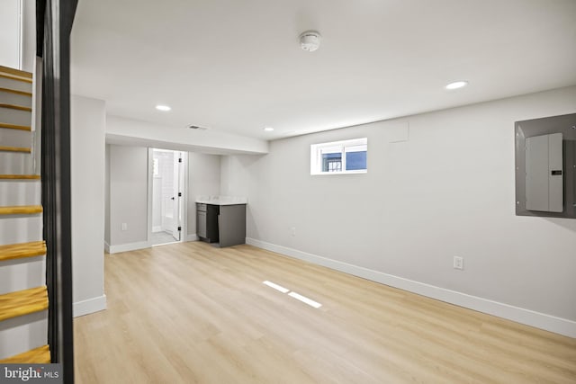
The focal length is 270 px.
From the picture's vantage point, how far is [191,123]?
377cm

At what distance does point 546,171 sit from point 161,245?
5871 millimetres

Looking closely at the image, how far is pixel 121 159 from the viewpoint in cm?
502

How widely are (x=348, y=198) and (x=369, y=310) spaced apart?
5.33ft

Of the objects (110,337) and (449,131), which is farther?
(449,131)

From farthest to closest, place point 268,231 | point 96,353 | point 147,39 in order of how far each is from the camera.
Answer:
point 268,231, point 96,353, point 147,39

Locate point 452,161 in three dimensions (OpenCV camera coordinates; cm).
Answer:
(180, -34, 295)

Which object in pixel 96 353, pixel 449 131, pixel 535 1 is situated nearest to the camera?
pixel 535 1

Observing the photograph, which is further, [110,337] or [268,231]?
[268,231]

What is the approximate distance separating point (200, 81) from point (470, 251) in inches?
124

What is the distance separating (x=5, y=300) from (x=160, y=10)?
136 cm

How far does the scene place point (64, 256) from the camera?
53 centimetres

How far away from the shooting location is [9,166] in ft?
4.70

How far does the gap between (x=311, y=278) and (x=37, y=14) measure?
3.53 meters

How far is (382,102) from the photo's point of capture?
2.77 m

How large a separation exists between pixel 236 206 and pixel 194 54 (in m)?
3.99

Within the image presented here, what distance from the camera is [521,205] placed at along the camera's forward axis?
2543 mm

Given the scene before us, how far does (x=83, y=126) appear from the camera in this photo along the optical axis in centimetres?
260

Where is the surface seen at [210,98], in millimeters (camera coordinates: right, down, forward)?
(-782, -940, 2703)

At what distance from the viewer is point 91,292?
2.66 meters

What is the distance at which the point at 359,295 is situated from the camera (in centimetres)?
313

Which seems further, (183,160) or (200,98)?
(183,160)

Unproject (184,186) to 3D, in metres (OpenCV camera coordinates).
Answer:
(-2.26, -0.12, 5.89)
